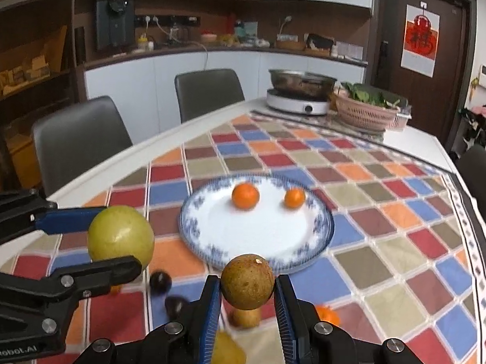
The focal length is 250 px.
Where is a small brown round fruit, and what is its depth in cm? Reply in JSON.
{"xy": [247, 281], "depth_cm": 10.8}
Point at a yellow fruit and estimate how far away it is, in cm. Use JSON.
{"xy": [224, 359], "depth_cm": 16.0}
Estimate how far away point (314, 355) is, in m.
0.07
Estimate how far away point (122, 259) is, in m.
0.12
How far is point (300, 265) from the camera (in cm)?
26.9
